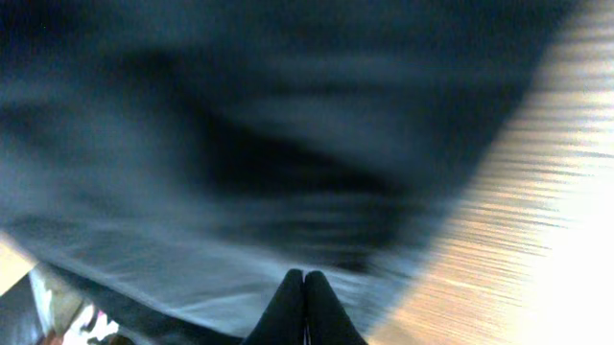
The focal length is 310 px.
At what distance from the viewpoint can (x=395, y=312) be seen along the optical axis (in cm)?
12.7

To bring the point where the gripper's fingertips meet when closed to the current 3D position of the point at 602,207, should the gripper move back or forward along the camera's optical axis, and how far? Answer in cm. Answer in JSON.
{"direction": "back", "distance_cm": 3.6}

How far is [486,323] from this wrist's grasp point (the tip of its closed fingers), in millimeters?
64

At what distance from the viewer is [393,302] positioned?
0.402 feet

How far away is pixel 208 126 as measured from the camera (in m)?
0.099

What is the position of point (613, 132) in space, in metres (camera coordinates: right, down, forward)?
(0.053, -0.007, 0.053)

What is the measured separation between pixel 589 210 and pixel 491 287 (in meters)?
0.039

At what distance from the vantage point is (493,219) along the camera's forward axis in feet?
0.246

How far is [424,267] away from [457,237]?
2.0 cm

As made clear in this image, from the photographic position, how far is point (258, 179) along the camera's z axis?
106 millimetres

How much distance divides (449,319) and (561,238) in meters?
0.060

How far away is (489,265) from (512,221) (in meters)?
0.018

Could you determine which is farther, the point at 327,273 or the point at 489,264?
the point at 327,273

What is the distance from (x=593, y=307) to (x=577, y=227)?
0.096ft

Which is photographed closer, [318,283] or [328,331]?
[328,331]

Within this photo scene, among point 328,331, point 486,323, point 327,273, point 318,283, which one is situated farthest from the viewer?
point 327,273

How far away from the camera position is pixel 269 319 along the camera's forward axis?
0.207 ft

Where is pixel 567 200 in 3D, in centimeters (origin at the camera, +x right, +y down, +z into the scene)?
(5.3, 0.6, 6.2)

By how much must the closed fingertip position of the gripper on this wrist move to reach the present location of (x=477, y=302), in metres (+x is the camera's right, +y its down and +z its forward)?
(0.055, 0.006, 0.002)

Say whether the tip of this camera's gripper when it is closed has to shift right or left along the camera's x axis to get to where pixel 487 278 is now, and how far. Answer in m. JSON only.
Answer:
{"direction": "right", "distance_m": 0.052}

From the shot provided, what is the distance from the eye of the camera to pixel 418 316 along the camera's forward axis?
121 mm

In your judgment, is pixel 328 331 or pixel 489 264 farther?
pixel 489 264

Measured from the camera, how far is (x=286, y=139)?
9.0 centimetres

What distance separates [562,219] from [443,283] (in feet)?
0.145

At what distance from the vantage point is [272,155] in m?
0.096

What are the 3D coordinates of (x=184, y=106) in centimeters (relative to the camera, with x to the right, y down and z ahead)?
(-3.8, -2.0, 9.8)

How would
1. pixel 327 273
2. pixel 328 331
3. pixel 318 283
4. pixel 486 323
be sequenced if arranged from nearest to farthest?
pixel 328 331 → pixel 318 283 → pixel 486 323 → pixel 327 273
